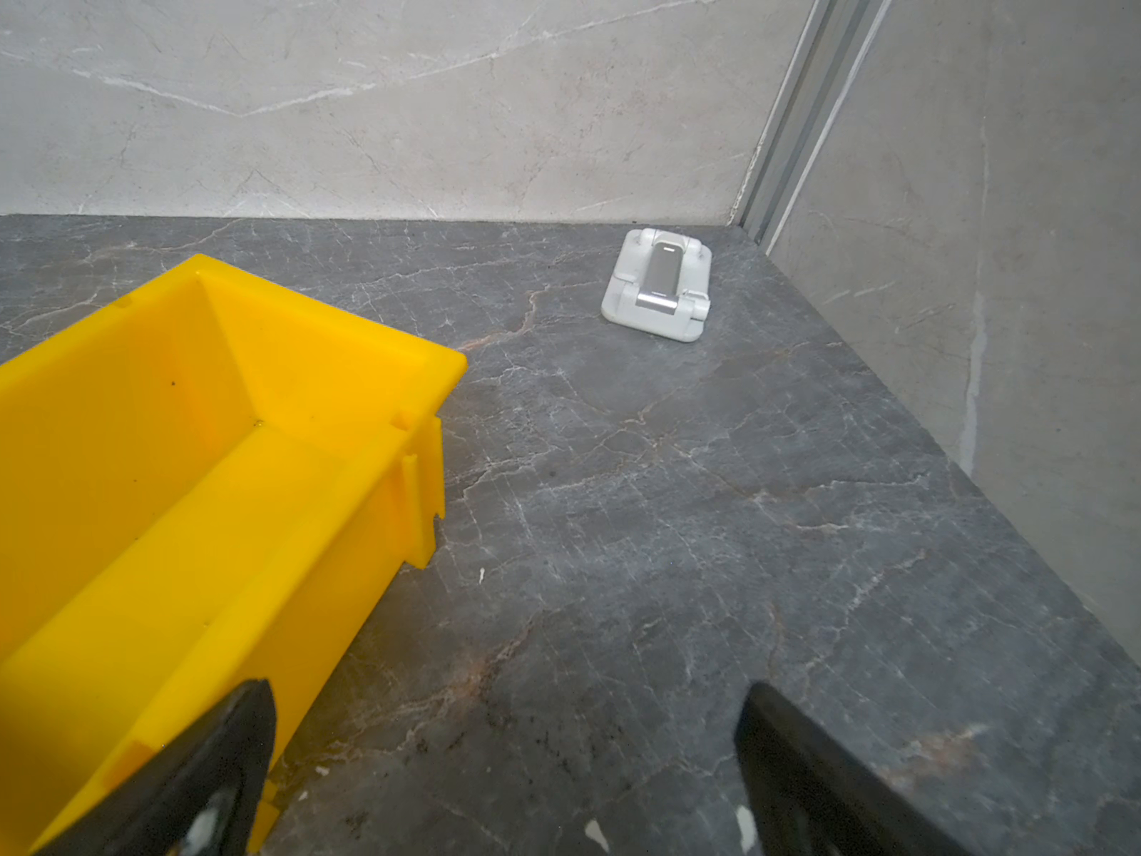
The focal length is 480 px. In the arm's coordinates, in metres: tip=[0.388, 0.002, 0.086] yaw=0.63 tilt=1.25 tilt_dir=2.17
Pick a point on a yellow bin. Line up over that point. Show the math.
Yellow bin: pixel (140, 524)
Where the gripper would land: (507, 790)
Gap right in the image ~ -0.150 m
Gap up in the image ~ 0.078 m
Image right, in the arm's axes = (cos(yaw), sin(yaw)) = (cos(0.63), sin(0.63)) = (0.808, 0.589)
Image up, in the arm's axes = (-sin(yaw), cos(yaw)) = (-0.589, 0.808)
Move = gap right * image right + gap up * image up = -0.150 * (0.808, 0.589) + 0.078 * (-0.589, 0.808) = (-0.167, -0.025) m
New position = tip + move = (0.388, 0.002) + (-0.167, -0.025) = (0.221, -0.023) m
Distance to move = sqrt((-0.167)**2 + (-0.025)**2) = 0.169 m
Lined up to begin with (within 0.02 m)? 0.169 >= 0.02, so no
